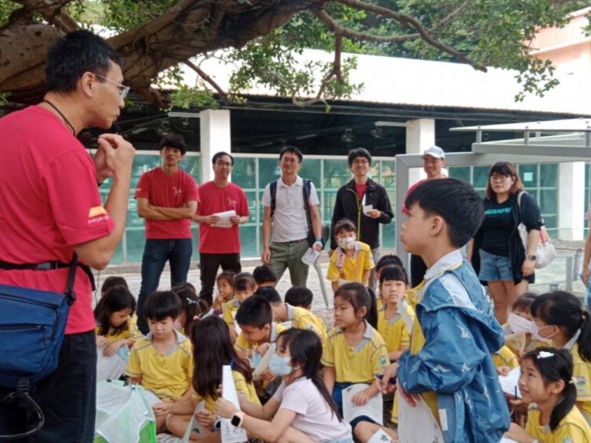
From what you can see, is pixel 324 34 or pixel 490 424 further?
pixel 324 34

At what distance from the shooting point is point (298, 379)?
3.00 metres

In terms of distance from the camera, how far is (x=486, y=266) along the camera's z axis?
5.07 metres

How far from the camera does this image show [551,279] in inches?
319

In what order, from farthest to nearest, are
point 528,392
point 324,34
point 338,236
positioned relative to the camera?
point 324,34, point 338,236, point 528,392

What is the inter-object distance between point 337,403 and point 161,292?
124 cm

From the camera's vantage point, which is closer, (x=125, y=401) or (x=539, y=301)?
(x=125, y=401)

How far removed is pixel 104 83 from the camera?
1.91 meters

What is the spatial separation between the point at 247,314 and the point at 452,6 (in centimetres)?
629

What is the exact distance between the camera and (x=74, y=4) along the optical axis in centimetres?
617

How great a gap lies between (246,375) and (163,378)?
56 centimetres

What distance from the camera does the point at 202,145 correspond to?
11694 millimetres

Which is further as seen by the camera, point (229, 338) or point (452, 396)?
point (229, 338)

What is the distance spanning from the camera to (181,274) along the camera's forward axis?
18.3 ft

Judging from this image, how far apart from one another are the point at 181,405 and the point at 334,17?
187 inches

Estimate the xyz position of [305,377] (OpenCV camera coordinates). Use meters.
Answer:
(0.05, 0.76, 3.01)

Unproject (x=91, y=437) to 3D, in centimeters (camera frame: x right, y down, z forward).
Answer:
(-63, 66, 185)

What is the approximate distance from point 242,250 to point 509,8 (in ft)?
27.0

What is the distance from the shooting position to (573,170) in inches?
649

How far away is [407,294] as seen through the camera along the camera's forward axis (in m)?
2.97

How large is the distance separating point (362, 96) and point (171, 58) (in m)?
7.51

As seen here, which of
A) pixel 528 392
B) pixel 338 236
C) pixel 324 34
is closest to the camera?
pixel 528 392

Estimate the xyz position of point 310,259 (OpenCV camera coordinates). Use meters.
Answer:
(0.14, 0.35, 5.73)
